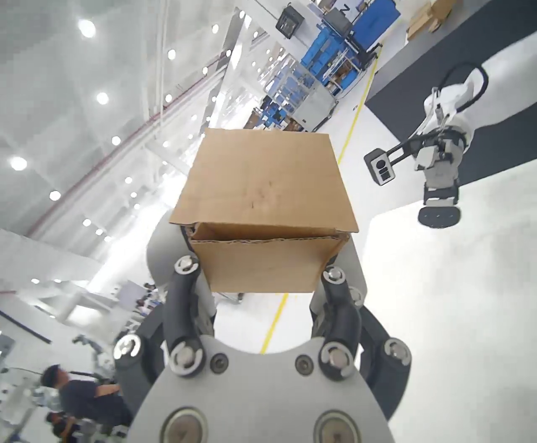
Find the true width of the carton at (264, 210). 8.5 centimeters
